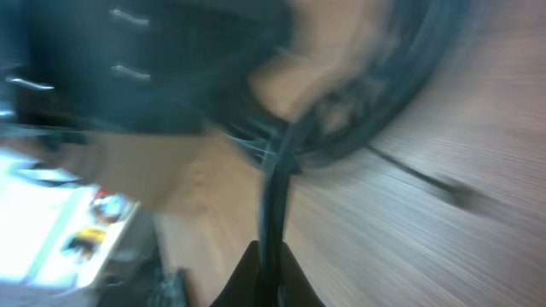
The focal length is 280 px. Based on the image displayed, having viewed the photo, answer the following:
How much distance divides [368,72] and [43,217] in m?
2.805

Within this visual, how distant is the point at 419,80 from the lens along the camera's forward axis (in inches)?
12.30

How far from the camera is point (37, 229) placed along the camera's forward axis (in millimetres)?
2263

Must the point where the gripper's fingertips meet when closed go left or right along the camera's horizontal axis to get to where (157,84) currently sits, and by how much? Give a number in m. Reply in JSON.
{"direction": "left", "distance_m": 0.044}

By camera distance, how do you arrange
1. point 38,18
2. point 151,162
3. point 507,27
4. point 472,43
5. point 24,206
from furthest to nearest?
point 24,206, point 151,162, point 472,43, point 507,27, point 38,18

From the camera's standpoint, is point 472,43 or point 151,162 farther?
point 151,162

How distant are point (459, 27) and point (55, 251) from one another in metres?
2.819

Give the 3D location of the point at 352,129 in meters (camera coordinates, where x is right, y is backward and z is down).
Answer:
(0.104, -0.350, -0.030)

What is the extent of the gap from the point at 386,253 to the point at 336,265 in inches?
2.25

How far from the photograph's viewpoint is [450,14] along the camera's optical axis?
0.321 meters

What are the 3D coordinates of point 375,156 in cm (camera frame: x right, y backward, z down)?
(12.0, -31.5, 0.4)

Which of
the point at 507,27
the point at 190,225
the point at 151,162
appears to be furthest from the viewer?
the point at 151,162

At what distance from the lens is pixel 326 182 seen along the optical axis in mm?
358

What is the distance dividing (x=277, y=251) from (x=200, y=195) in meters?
0.627

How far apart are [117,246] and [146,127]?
225.8cm

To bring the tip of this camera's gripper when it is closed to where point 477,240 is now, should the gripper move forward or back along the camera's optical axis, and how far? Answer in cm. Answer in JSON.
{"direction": "forward", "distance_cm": 11.0}

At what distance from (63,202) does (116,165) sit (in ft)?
6.042

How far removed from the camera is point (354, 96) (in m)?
0.384

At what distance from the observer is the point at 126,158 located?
85.6 centimetres

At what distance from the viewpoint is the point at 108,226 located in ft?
6.739

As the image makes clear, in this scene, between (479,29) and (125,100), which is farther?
(479,29)

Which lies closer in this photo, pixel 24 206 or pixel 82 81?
pixel 82 81

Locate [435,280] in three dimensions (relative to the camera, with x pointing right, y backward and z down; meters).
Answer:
(0.129, -0.215, 0.100)

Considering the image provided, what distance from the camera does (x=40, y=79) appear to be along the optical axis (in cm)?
10.3

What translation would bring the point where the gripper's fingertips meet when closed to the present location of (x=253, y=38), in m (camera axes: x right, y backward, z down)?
(-0.006, -0.010, -0.078)

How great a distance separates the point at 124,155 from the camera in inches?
33.46

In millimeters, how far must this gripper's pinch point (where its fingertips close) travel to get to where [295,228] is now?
279
